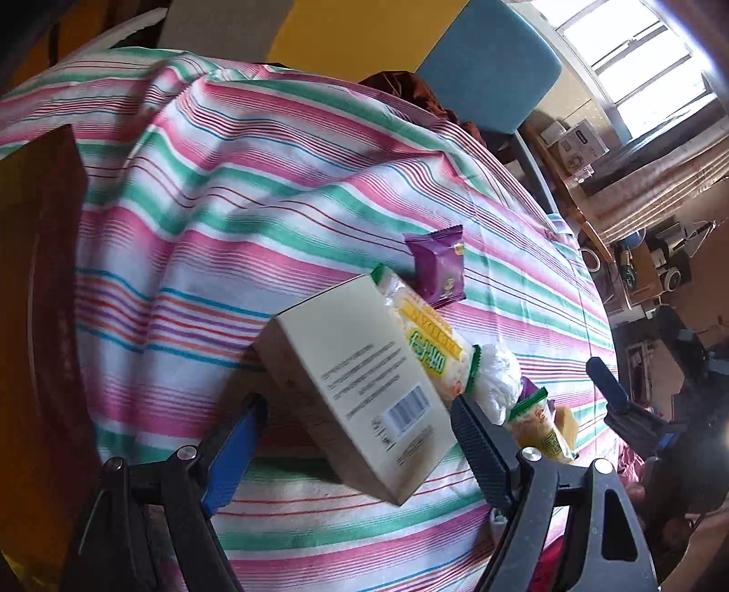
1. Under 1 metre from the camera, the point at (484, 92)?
Yes
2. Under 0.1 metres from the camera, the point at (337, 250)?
No
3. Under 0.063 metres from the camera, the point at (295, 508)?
No
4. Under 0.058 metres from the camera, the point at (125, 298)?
No
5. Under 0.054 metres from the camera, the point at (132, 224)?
No
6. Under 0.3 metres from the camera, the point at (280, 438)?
Yes
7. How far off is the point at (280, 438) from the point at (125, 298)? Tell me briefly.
Looks like 0.114 metres.
